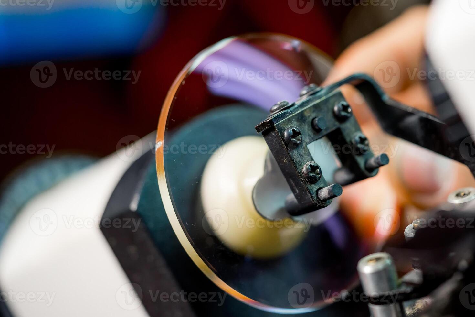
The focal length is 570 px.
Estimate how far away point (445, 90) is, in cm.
18.1
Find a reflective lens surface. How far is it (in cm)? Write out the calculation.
Location: (240, 163)
Edges: (214, 45), (284, 311)
Size in the image = √((284 - 214)² + (311 - 45)²) = 275 px
Real size ≈ 6.7 cm
Depth = focal length · real size / size in the image = 570 · 6.7 / 275 = 13.9 cm
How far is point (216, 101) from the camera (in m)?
0.14
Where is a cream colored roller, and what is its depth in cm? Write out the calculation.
Location: (240, 204)
Edges: (223, 146), (267, 258)
Size in the image = √((267 - 223)² + (258 - 146)²) = 120 px
Real size ≈ 2.8 cm
Depth = focal length · real size / size in the image = 570 · 2.8 / 120 = 13.3 cm
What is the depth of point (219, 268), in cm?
12.4
